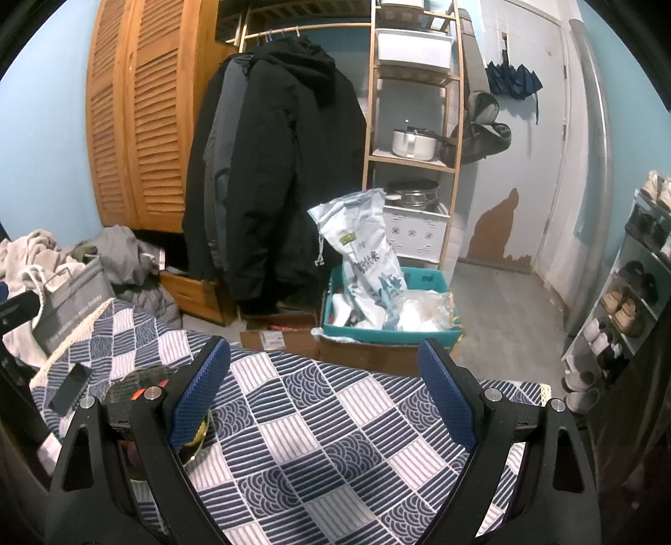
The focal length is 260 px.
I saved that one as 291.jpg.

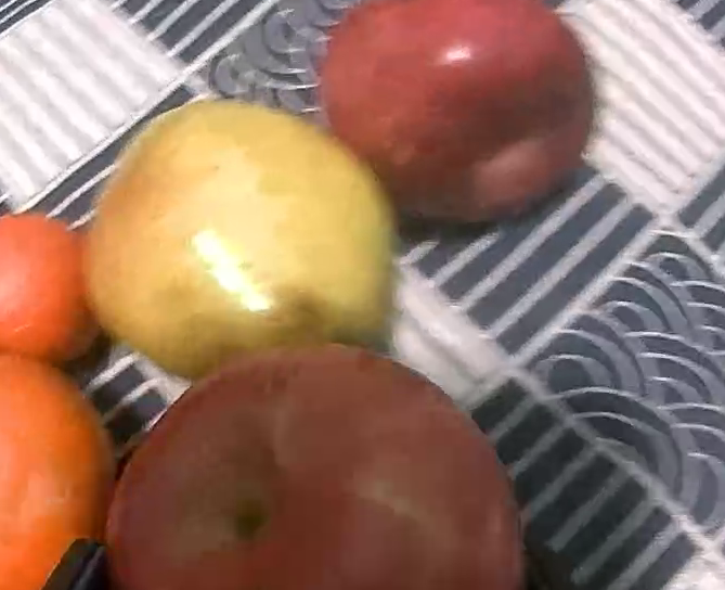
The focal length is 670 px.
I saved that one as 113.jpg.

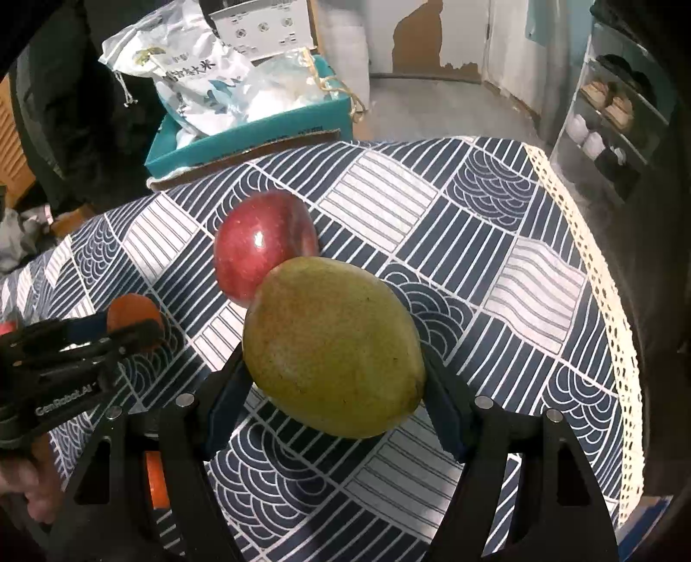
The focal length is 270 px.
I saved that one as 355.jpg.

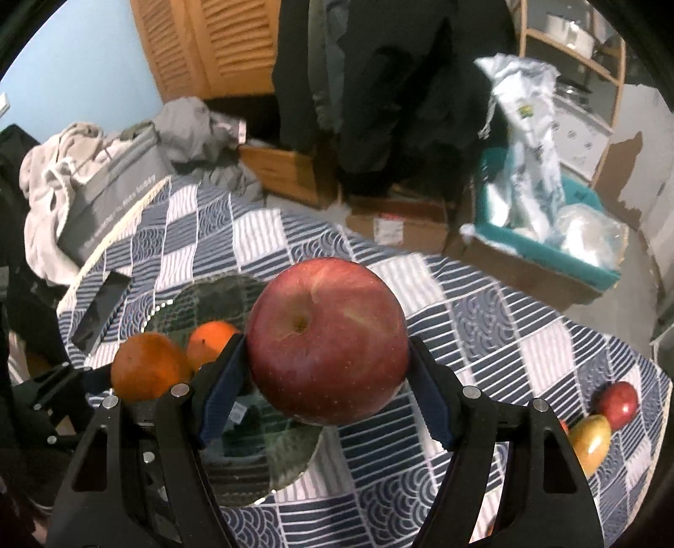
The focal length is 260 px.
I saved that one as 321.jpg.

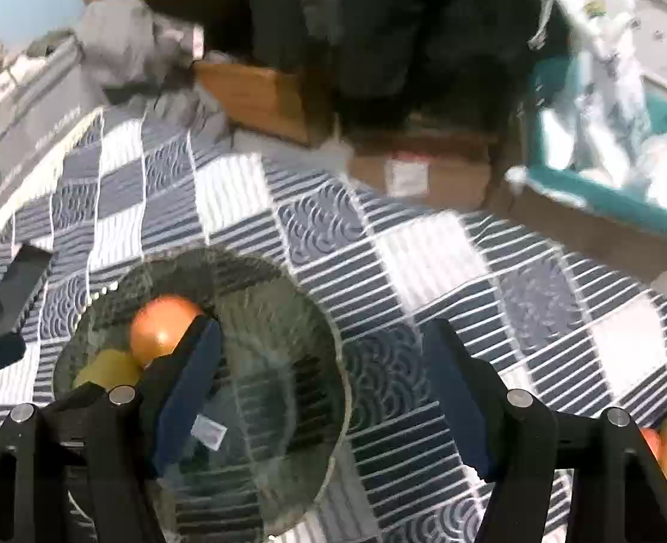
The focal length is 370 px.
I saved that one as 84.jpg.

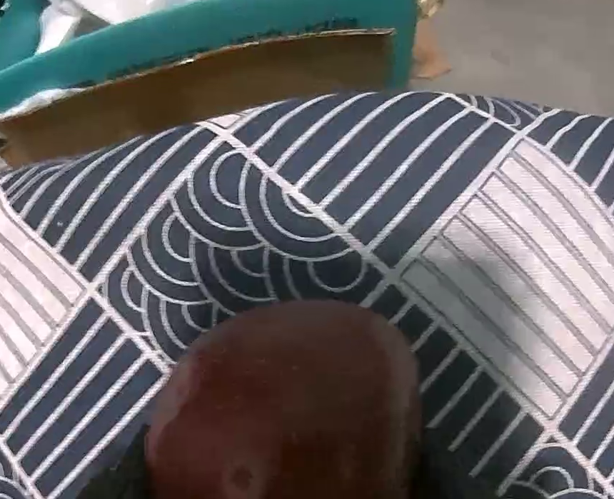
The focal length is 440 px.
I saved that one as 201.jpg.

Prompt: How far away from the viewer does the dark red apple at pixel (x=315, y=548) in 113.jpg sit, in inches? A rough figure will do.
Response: ~3 inches

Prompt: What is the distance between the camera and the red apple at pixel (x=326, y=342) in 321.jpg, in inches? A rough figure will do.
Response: ~3 inches

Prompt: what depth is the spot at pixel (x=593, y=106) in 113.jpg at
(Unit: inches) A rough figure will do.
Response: ~7 inches

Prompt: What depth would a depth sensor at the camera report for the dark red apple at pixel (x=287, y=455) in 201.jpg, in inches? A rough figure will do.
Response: ~3 inches

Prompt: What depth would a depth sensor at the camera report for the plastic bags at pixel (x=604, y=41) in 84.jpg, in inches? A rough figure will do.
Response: ~11 inches

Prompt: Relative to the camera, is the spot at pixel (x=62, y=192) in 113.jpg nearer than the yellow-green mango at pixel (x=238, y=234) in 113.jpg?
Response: No

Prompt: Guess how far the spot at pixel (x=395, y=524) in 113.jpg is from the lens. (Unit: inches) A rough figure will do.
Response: ~3 inches

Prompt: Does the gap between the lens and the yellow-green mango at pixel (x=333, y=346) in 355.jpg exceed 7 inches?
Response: No

